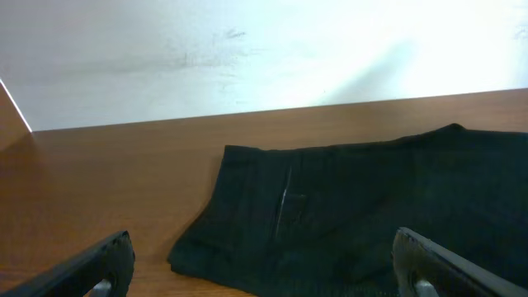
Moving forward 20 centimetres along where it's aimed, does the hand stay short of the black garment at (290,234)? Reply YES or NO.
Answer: NO
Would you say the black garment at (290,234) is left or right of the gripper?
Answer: right
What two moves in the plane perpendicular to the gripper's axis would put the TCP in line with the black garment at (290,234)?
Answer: 3.0 centimetres right, then 15.6 centimetres down
